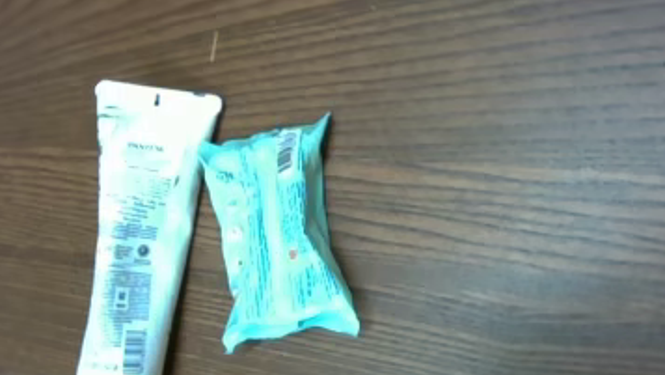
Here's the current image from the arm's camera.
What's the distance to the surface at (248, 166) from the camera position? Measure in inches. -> 14.0 in
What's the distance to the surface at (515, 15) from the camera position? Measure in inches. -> 13.2 in
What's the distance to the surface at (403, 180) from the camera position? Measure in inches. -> 13.6 in
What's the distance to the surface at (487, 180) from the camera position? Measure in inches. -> 12.9 in
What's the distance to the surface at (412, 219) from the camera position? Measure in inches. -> 13.3 in
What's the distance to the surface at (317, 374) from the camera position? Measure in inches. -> 13.6 in
